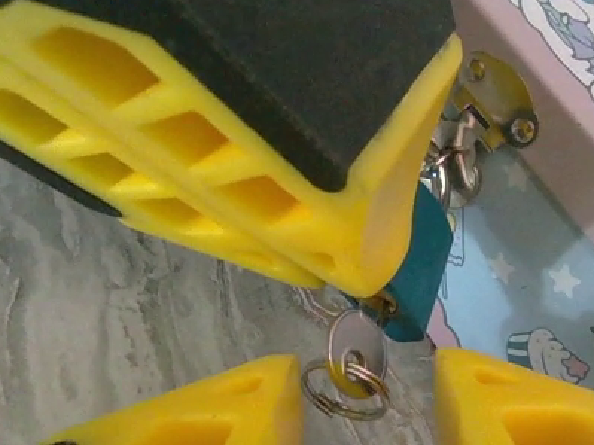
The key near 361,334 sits 0.007m from the gripper's fingertips.
